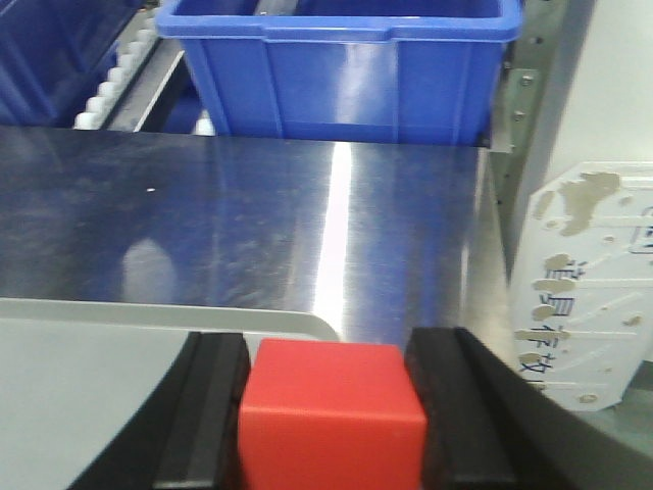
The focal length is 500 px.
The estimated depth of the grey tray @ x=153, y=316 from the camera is 382 millimetres.
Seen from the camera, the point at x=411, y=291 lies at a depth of 397 millimetres.
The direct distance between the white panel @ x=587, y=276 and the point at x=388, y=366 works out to 925 millimetres.
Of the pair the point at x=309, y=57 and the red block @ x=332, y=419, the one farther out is the point at x=309, y=57.
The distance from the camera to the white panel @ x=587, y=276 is 910 millimetres.
